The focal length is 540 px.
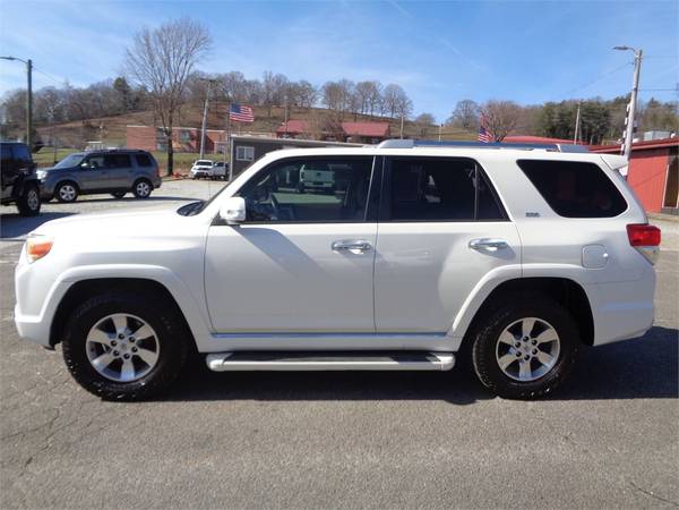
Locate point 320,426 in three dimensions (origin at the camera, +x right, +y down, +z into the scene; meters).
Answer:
(-0.12, 1.12, 3.53)

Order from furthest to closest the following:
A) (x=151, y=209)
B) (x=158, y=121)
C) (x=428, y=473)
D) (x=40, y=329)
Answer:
(x=158, y=121) > (x=151, y=209) > (x=40, y=329) > (x=428, y=473)

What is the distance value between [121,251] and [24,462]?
137 cm

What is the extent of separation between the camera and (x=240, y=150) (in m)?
9.77

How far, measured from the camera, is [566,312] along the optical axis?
3920 millimetres

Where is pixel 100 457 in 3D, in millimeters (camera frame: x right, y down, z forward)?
(-1388, 1172, 3131)

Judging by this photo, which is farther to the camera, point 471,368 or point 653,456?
point 471,368

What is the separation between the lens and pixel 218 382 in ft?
13.8

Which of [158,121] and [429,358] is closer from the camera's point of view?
[429,358]

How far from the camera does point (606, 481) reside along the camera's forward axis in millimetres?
2980

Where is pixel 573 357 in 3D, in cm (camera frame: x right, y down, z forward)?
(169, 74, 391)

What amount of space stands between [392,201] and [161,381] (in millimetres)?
2070

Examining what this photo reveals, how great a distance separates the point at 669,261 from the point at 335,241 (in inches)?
395

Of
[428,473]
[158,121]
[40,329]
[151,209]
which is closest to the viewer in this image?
[428,473]

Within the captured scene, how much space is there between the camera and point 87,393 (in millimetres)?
3951

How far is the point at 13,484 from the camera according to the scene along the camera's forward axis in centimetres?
287

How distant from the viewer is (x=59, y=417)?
142 inches

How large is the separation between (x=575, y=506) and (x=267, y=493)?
158 cm

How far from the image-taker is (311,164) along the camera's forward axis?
392 cm

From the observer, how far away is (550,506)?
275 cm

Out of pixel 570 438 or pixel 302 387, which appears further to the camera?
pixel 302 387

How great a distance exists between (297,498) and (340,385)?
4.75ft

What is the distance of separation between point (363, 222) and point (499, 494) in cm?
190
